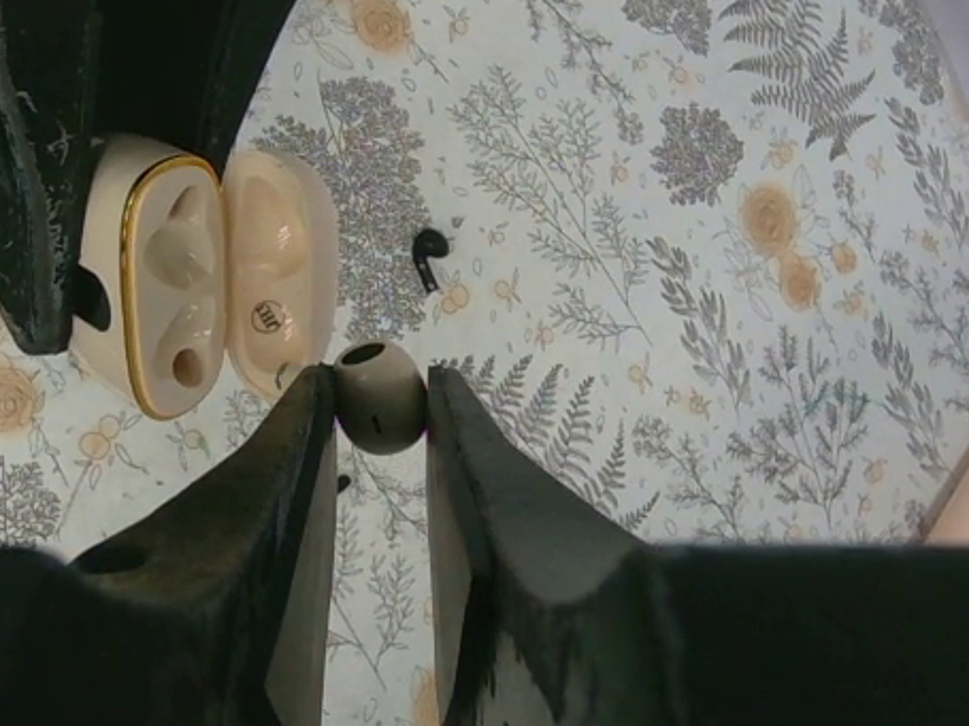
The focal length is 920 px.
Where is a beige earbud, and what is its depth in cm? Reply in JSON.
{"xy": [382, 394], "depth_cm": 14.2}
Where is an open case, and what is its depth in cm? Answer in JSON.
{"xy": [165, 288], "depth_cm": 16.4}
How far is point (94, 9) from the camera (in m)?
0.134
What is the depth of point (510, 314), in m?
0.469
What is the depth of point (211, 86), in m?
0.166
